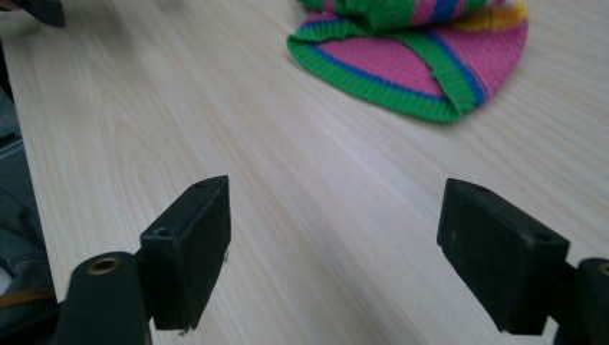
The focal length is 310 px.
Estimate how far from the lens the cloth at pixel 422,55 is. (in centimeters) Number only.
22.5

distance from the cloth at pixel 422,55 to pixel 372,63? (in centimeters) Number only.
3.6

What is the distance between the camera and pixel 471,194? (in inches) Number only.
3.3

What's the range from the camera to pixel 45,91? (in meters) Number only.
0.268

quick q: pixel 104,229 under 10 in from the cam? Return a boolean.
True

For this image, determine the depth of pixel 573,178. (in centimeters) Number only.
17.3

